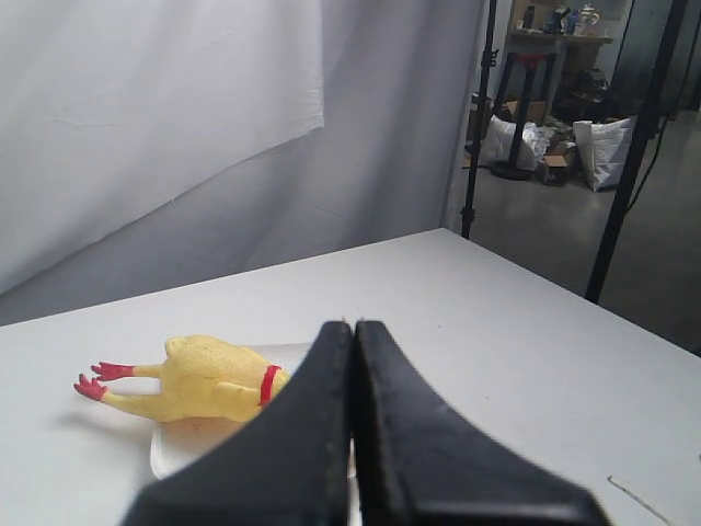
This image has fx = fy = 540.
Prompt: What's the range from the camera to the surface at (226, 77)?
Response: ~100.9 cm.

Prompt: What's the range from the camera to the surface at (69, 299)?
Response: ~100.9 cm.

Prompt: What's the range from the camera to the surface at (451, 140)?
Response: ~144.4 cm.

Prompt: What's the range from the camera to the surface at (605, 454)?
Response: ~61.1 cm.

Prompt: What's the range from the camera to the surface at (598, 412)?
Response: ~67.4 cm.

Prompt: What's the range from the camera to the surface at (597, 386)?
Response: ~72.3 cm.

